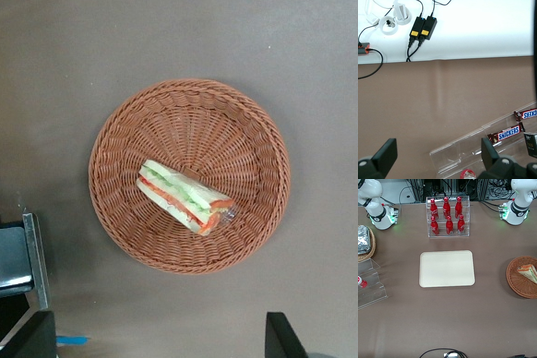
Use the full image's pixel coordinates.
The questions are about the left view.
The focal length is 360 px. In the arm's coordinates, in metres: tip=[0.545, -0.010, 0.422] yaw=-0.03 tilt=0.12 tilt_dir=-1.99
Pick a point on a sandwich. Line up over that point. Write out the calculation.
Sandwich: pixel (185, 196)
Spot straight below the gripper: (191, 165)
Error right in the image ~ -0.006 m
Error up in the image ~ -0.028 m
Image right, in the arm's axes = (cos(yaw), sin(yaw)) = (cos(-0.03), sin(-0.03)) = (1.000, -0.030)
Image up, in the arm's axes = (-sin(yaw), cos(yaw)) = (0.030, 1.000)
Move = error right * image right + error up * image up = -0.006 * (1.000, -0.030) + (-0.028) * (0.030, 1.000) = (-0.007, -0.028) m
New position = tip + move = (0.545, -0.010) + (-0.007, -0.028) = (0.538, -0.038) m
Distance to move = sqrt((-0.007)**2 + (-0.028)**2) = 0.029 m
Lined up before moving (within 0.02 m)? 0.029 >= 0.02, so no
